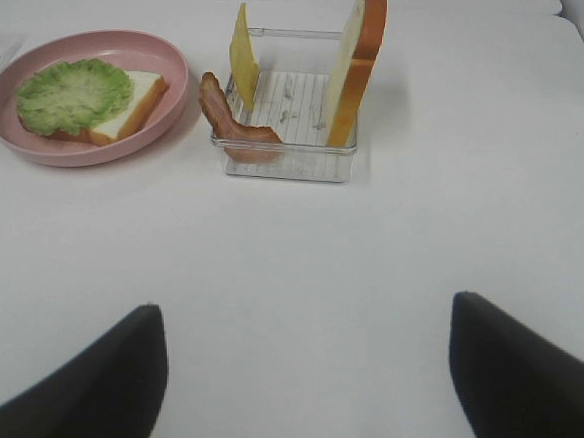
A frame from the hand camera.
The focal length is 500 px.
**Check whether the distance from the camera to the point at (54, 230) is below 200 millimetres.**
Nope.

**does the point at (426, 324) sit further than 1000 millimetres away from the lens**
Nope.

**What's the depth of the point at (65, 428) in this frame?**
73 millimetres.

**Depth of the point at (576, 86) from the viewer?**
563 millimetres.

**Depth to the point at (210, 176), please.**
484 millimetres.

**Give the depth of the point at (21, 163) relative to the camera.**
495 millimetres.

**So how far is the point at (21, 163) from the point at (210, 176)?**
185 millimetres.

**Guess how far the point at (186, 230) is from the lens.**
443 millimetres.

